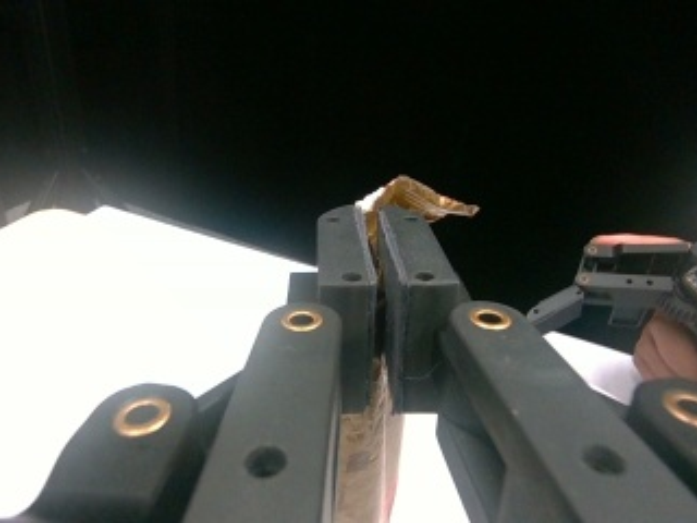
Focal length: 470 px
Input: How far is point <571, 79> from me, looking through this camera? Reply in plain English.
Output: About 0.835 m.
Input: Tell me the distance from the camera to point <57, 449>. Reply in plain English.
Output: 0.253 m, roughly.
Input: Tell me if point <249, 216> is nearer to the camera than 2 m.
Output: Yes
Input: Taking depth into account, what's the distance between point <249, 216> and point <258, 83>? Reply in plain English.
Output: They're about 0.330 m apart.
Input: Which is farther away in this picture, point <497, 27> or point <160, 323>? Reply in plain English.
Output: Point <497, 27> is farther.
Input: What's the distance from my viewpoint to point <258, 83>? Reply in plain English.
Output: Estimated at 1.045 m.
Input: Let me know the depth of point <44, 77>. Reply in plain English.
Output: 1.169 m, roughly.
